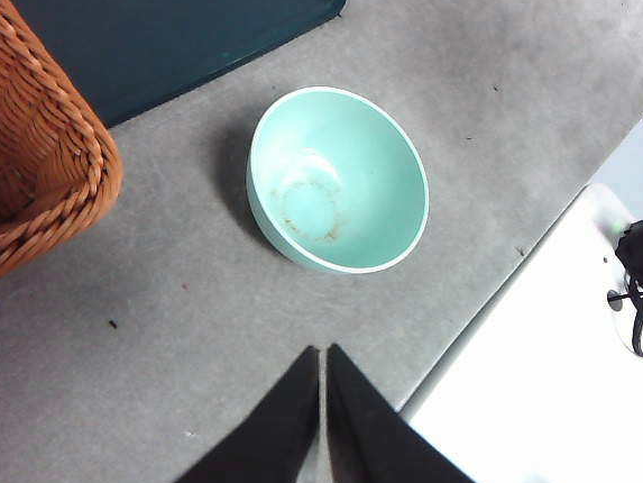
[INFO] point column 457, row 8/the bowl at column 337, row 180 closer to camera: the bowl at column 337, row 180
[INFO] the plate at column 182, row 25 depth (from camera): 349 mm
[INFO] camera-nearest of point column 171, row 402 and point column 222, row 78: point column 171, row 402
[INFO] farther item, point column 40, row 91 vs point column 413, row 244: point column 413, row 244
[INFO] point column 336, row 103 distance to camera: 330 mm
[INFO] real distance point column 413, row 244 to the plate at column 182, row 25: 216 mm
